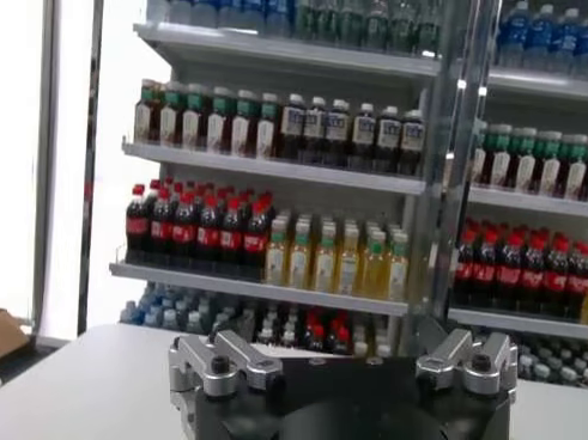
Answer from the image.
If you measured straight from the spot at (274,322) to the spot at (103,102) with a ruler, what would you get? Reply in plain English.
Estimated: 4.2 feet.

Check whether the spot at (335,310) lies at a greater depth than the spot at (2,266).
No.

what is distance of the spot at (274,322) to the camera
Reply in plain English.
Close to 4.2 feet.

Which one is deeper in the image, the spot at (211,178) or the spot at (367,258)? Reply in plain English.
Looks like the spot at (211,178).

Any idea how far the spot at (2,266) is from the spot at (302,83)? Reply in plain English.
5.7 feet or so.

Okay, the spot at (302,83) versus the spot at (103,102): which one's closer to the camera? Reply in plain English.
The nearer one is the spot at (302,83).

Taking depth into account, what's the distance between the spot at (367,258) and the spot at (335,310)? Reply in plain English.
Straight line: 0.9 feet.

